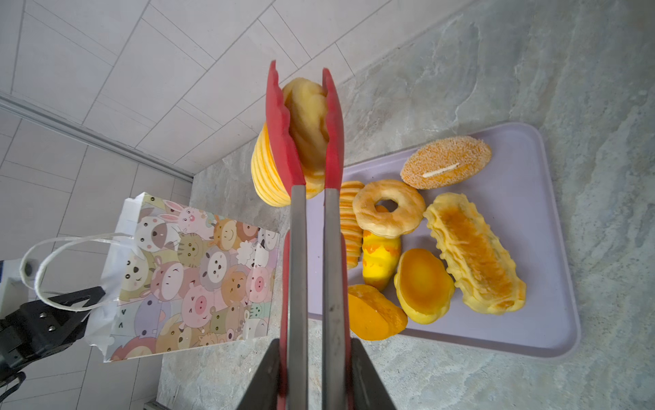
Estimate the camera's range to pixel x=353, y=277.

0.398 m.

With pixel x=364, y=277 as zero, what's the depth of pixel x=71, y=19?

0.074 m.

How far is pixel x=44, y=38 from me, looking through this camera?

0.466 m.

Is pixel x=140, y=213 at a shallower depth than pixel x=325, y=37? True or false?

True.

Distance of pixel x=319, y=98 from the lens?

0.125 m.

